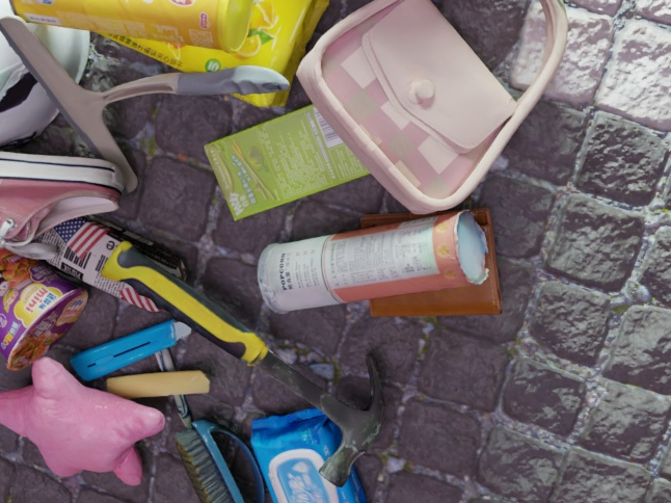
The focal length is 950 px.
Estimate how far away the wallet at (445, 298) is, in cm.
93.3
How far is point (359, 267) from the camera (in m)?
0.868
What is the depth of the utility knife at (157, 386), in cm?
103.9
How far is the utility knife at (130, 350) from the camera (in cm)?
103.6
